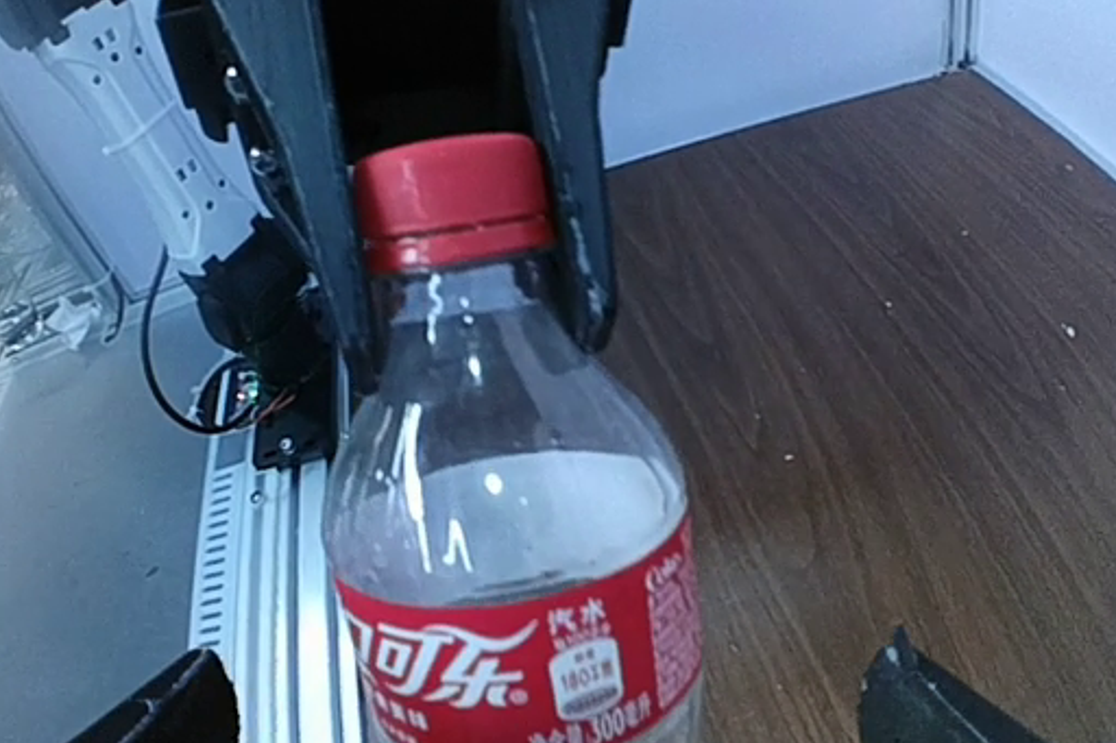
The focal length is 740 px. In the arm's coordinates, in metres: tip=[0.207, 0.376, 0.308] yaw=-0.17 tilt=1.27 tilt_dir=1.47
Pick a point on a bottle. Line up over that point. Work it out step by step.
Bottle: pixel (511, 530)
Where the gripper would land: (550, 705)
Gap right in the image ≈ -0.001 m
Gap up in the image ≈ 0.019 m
Image right, in the arm's axes = (cos(yaw), sin(yaw)) = (cos(-0.17), sin(-0.17)) = (0.986, -0.169)
Image up, in the arm's axes = (-sin(yaw), cos(yaw)) = (0.169, 0.986)
Move = gap right × image right + gap up × image up = -0.001 × (0.986, -0.169) + 0.019 × (0.169, 0.986) = (0.002, 0.019) m
New position = tip + move = (0.207, 0.376) + (0.002, 0.019) = (0.209, 0.395) m
Length of the move = √(0.002² + 0.019²) = 0.019 m
Lined up already (within 0.02 m)? 0.019 < 0.02, so yes
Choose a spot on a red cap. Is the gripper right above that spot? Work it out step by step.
Red cap: pixel (456, 199)
Where the gripper would land: (550, 705)
Gap right in the image ≈ -0.001 m
Gap up in the image ≈ 0.052 m
Image right, in the arm's axes = (cos(yaw), sin(yaw)) = (cos(-0.17), sin(-0.17)) = (0.986, -0.169)
Image up, in the arm's axes = (-sin(yaw), cos(yaw)) = (0.169, 0.986)
Move = gap right × image right + gap up × image up = -0.001 × (0.986, -0.169) + 0.052 × (0.169, 0.986) = (0.008, 0.051) m
New position = tip + move = (0.207, 0.376) + (0.008, 0.051) = (0.215, 0.427) m
Length of the move = √(0.008² + 0.051²) = 0.052 m
Lined up (within 0.02 m)? 0.052 ≥ 0.02, so no
